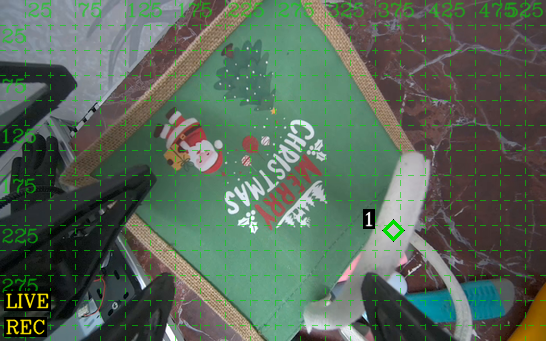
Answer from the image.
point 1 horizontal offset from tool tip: 2.7 inches right
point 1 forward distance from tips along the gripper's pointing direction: 0.7 inches
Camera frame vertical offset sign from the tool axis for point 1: up
